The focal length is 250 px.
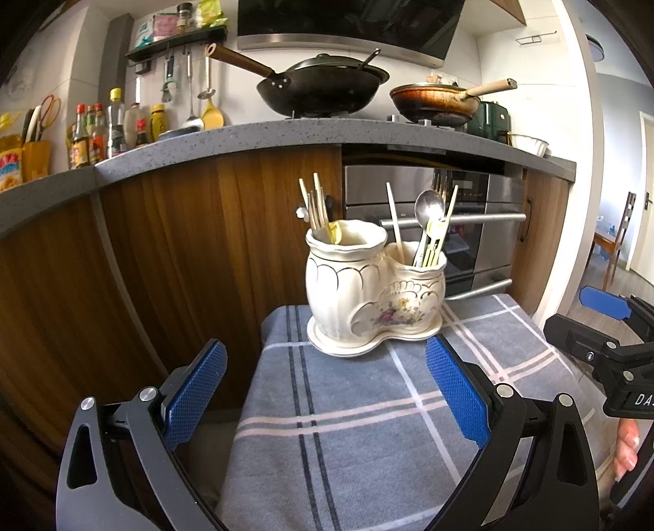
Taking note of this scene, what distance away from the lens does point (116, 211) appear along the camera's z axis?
0.329m

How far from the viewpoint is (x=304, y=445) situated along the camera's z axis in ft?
0.646

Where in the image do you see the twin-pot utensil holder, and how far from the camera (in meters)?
(370,286), 0.247 meters

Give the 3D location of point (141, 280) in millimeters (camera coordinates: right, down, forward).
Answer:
(-367, 21, 399)

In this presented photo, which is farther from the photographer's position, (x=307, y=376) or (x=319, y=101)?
(x=319, y=101)

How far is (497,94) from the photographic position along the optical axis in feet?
2.697

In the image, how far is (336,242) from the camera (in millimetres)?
280

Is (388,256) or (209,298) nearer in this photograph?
(388,256)

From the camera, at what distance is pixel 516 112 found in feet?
2.524

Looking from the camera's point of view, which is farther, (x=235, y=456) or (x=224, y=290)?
(x=224, y=290)

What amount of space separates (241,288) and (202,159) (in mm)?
250

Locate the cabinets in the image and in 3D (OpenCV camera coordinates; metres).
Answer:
(184, 244), at (-0.257, -0.045, 0.399)

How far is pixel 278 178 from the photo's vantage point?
1.308ft

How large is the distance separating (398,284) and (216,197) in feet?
1.049

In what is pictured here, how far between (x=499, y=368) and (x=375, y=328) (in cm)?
18.1

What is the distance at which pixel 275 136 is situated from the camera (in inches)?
13.45

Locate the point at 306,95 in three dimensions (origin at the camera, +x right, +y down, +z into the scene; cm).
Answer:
(-5.1, -42.5, 50.5)

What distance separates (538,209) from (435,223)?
0.685 metres

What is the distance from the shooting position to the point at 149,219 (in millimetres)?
359
